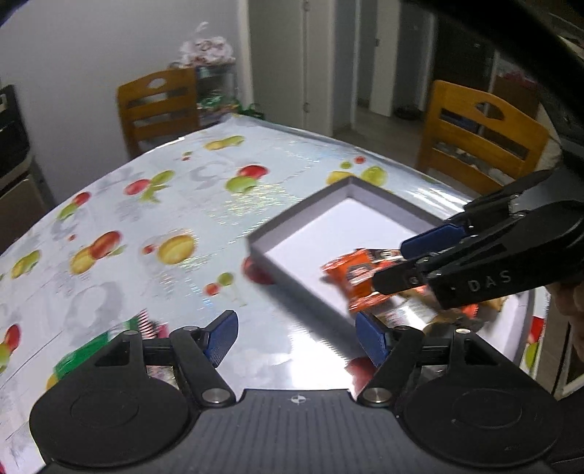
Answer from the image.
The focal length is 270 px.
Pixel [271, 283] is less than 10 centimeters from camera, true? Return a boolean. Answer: false
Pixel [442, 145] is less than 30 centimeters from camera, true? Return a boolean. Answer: false
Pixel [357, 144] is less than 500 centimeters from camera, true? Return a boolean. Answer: true
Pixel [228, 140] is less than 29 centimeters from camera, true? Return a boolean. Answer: false
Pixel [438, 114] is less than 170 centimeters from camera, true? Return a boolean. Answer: true
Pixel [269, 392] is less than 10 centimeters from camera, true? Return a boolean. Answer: true
